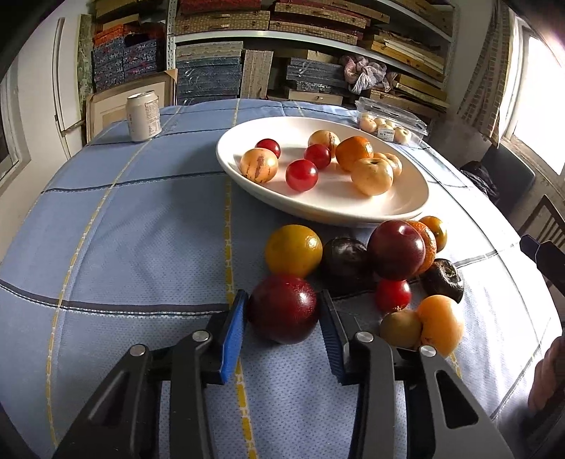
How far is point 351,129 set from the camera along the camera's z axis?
1.032 feet

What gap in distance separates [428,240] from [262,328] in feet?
0.455

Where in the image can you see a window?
(540, 117)

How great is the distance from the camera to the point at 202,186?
0.711 ft

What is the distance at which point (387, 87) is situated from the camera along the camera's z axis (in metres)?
0.995

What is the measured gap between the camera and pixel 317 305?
0.113 meters

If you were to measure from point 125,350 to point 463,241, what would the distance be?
1.183 ft

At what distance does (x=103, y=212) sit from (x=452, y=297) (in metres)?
0.345

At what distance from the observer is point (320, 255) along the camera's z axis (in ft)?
0.453

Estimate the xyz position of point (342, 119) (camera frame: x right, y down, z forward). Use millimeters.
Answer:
(145, -300, 466)

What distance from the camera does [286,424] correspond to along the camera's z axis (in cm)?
8.7

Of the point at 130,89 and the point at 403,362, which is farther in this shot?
the point at 130,89

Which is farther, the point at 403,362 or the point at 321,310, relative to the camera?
the point at 321,310

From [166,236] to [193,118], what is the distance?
13.82 inches

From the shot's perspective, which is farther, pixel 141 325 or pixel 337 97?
pixel 337 97

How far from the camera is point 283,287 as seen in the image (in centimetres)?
10.9

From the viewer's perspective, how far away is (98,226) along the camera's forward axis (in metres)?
0.162

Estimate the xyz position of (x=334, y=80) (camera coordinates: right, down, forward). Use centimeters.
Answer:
(31.7, -98.8, 105.2)

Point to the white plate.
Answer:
[406, 208]
